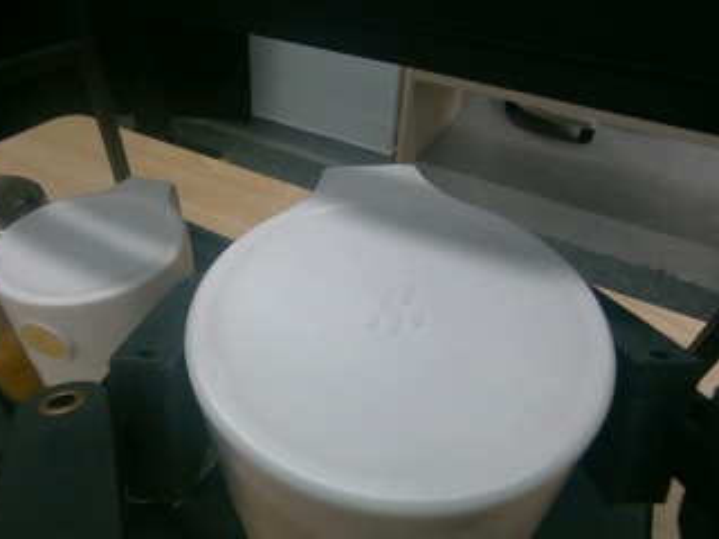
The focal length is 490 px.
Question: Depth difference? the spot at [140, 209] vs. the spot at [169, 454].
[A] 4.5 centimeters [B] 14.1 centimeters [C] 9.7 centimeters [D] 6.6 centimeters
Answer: [C]

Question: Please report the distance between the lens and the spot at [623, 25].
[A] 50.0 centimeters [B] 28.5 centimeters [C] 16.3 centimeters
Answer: [C]

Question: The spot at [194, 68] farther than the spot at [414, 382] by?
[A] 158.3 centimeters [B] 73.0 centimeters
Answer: [A]

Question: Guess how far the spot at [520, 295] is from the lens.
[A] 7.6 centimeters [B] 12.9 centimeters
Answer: [A]

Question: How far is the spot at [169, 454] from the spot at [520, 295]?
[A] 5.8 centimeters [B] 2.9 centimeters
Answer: [A]

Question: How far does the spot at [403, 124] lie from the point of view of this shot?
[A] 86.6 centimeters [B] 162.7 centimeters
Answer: [B]

